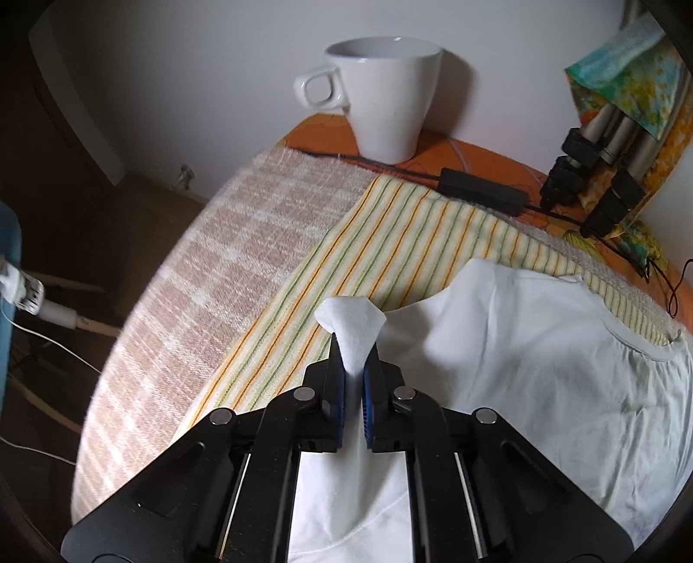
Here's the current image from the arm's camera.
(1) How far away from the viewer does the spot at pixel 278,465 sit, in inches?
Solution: ~2 inches.
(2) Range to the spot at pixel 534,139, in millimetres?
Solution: ~172 millimetres.
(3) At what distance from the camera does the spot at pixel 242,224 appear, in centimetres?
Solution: ~18 centimetres.
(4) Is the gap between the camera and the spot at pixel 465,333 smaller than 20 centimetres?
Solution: Yep.
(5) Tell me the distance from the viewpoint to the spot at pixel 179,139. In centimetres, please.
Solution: ~46 centimetres.
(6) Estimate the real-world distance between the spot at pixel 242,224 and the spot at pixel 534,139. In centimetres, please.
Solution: ~26 centimetres.
